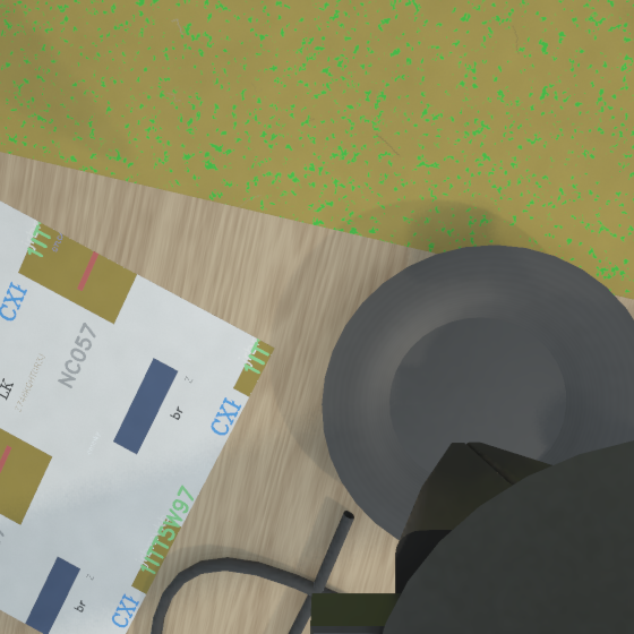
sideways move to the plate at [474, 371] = right 2.9 centimetres
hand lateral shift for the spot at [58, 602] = left 19.3 centimetres
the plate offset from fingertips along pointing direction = 6.5 centimetres
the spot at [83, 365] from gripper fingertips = 18.7 centimetres
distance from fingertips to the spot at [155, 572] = 18.7 centimetres
